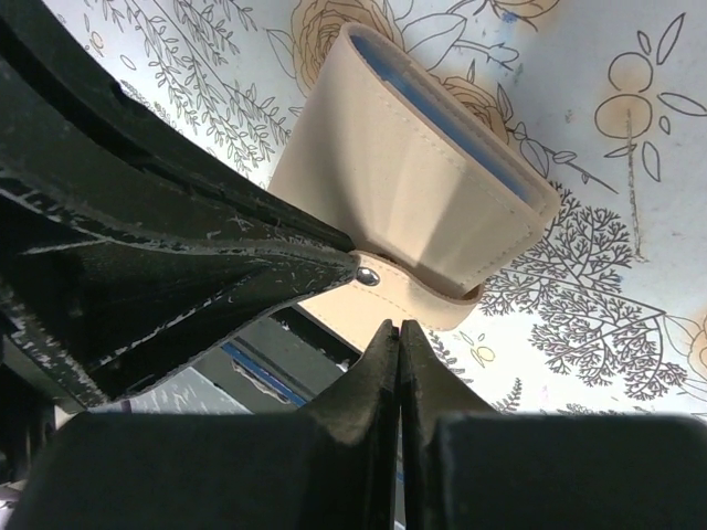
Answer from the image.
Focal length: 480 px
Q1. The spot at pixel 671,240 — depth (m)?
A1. 0.117 m

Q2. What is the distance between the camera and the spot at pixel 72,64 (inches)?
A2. 3.6 in

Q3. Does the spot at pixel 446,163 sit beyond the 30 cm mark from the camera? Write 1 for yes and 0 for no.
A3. 0

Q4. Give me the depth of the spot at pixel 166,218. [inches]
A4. 3.8 in

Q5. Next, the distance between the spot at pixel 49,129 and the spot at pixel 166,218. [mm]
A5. 25 mm

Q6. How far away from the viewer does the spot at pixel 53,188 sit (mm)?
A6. 72 mm

